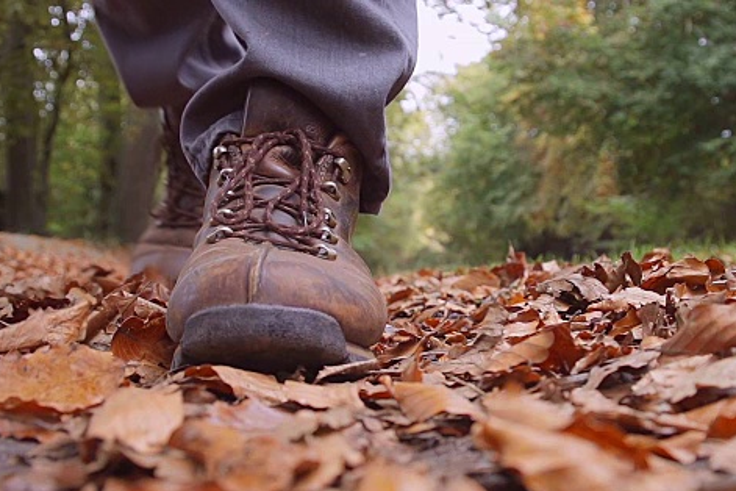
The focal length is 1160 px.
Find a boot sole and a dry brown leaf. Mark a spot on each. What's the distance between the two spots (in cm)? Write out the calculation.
Boot sole: pixel (264, 338), depth ≈ 60.5 cm
Dry brown leaf: pixel (49, 380), depth ≈ 56.2 cm
Difference in the image plane ≈ 10.0 cm
Depth difference = 60.5 − 56.2 = 4.3 cm
Total distance = √(difference in the image plane² + depth difference²) = √(10.0² + 4.3²) = 10.9 cm
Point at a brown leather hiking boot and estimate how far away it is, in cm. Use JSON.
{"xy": [277, 249], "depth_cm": 65.7}
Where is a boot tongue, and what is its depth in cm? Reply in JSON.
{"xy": [283, 113], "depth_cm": 71.5}
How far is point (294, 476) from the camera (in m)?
0.465
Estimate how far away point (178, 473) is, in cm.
47.2
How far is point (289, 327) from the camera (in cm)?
60.7
